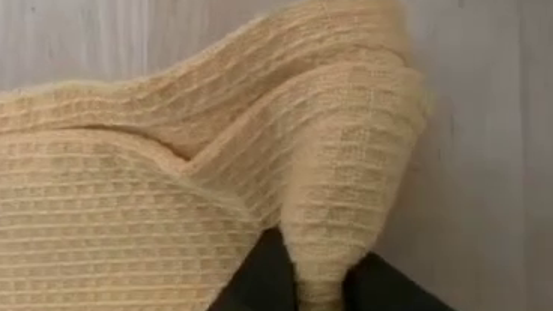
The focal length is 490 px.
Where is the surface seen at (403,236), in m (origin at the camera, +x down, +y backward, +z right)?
(0.019, -0.111, 0.029)

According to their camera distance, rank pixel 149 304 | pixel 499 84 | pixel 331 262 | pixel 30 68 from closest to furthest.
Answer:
pixel 331 262 < pixel 499 84 < pixel 149 304 < pixel 30 68

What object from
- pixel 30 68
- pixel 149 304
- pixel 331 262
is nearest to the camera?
pixel 331 262

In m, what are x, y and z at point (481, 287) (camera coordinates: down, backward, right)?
(0.029, -0.105, 0.045)

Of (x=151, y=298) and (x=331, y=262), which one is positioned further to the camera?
(x=151, y=298)

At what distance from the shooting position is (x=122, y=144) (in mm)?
129

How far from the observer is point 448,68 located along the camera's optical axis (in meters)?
0.11

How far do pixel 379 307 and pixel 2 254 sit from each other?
11.7 cm

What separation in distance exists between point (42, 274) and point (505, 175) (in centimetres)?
12.4

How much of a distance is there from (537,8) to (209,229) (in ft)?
0.30

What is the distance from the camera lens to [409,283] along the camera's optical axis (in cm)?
7.8

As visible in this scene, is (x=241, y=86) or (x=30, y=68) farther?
(x=30, y=68)

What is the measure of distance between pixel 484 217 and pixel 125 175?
90 mm

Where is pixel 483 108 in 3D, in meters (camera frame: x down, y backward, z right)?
(-0.010, -0.108, 0.046)

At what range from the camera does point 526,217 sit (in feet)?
0.34

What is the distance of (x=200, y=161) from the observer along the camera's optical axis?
4.70 inches

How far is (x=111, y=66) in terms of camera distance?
13.9cm

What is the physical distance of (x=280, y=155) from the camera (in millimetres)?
107

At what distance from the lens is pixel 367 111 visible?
9.8 centimetres

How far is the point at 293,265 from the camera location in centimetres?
8.5

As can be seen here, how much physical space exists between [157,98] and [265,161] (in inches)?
1.40

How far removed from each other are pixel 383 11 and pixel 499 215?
0.05 metres

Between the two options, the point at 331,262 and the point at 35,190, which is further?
the point at 35,190
